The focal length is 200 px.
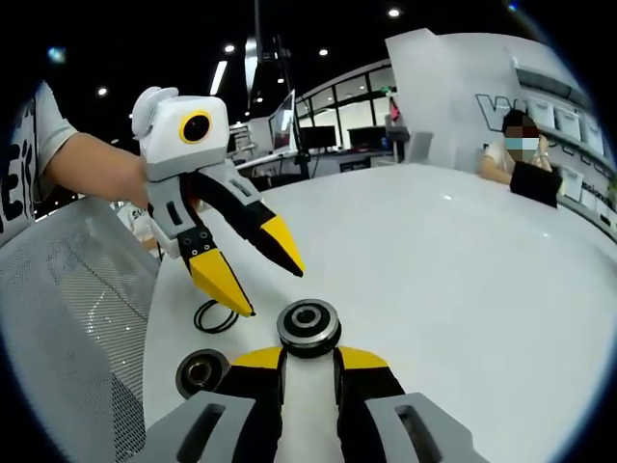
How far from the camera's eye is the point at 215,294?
113 millimetres

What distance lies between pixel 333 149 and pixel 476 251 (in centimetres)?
262.9

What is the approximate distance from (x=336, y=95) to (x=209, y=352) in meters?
4.268

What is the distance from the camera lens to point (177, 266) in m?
0.261

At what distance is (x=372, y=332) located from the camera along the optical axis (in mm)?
134

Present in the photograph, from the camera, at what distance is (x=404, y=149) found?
209.1 centimetres

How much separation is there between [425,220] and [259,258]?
0.867ft

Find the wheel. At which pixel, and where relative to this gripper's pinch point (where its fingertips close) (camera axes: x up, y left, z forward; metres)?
[308,326], offset (0.011, 0.005, -0.004)

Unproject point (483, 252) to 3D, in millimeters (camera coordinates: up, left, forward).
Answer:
(-8, -223, 193)

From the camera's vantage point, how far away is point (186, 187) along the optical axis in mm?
155

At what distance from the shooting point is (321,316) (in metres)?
0.130

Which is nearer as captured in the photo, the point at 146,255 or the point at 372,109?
the point at 146,255

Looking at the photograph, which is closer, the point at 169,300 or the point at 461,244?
the point at 169,300

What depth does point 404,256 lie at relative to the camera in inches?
8.49

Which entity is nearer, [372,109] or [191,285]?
[191,285]

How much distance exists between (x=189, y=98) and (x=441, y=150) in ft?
8.219

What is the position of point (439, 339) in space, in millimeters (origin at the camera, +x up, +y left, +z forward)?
(-67, -92, 114)

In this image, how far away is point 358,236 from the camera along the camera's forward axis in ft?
0.894
